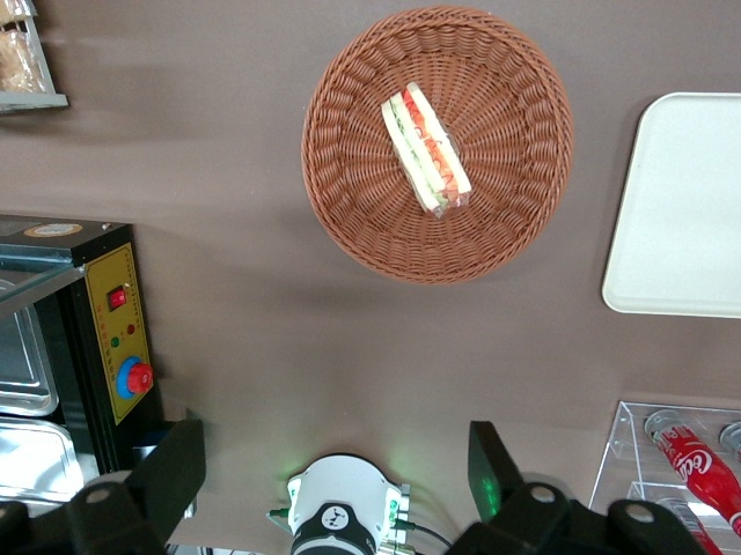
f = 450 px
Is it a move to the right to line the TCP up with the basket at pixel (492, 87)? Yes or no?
yes

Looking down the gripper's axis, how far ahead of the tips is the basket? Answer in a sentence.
Along where the gripper points, the separation between its tips and the basket is 0.368 m.

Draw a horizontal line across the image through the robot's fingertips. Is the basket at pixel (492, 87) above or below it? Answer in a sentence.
The basket at pixel (492, 87) appears above the robot's fingertips in the image.

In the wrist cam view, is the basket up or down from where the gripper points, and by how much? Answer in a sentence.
In the end effector frame, the vertical misalignment between the approach axis and the basket is 0.211 m up.

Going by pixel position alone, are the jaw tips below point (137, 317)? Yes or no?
Yes.

